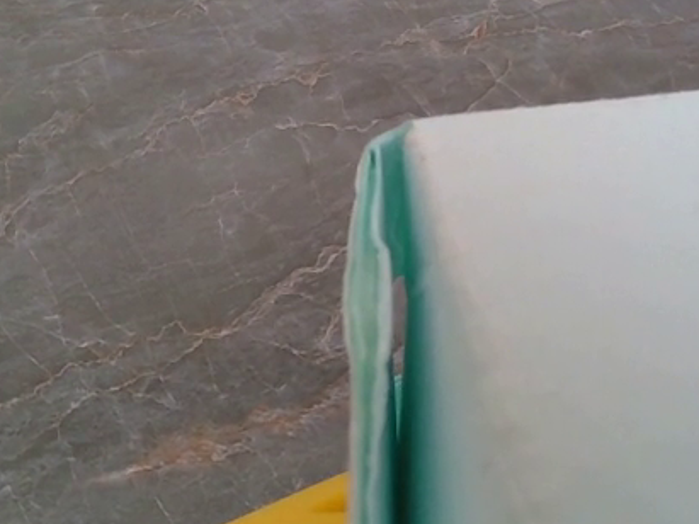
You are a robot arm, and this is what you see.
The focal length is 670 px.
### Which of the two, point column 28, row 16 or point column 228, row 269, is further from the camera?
I think point column 28, row 16.

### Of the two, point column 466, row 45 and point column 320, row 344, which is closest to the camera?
That's point column 320, row 344.

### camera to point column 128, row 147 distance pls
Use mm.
224 millimeters, roughly.

